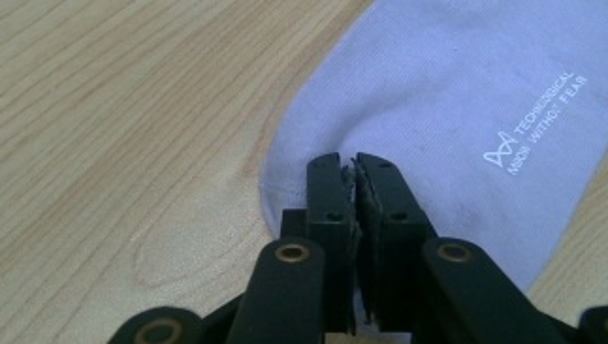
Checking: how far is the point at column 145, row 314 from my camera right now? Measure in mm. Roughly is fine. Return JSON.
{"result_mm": 61}

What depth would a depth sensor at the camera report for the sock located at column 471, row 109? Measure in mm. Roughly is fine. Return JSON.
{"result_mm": 117}

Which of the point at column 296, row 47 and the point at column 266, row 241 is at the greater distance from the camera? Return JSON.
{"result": "point at column 296, row 47"}

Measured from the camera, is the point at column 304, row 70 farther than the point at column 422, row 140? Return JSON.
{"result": true}

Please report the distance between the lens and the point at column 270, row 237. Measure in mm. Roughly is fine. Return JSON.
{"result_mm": 117}

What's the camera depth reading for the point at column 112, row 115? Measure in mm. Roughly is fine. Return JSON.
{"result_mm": 128}

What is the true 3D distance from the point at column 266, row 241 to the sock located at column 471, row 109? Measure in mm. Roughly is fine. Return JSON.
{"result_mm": 70}

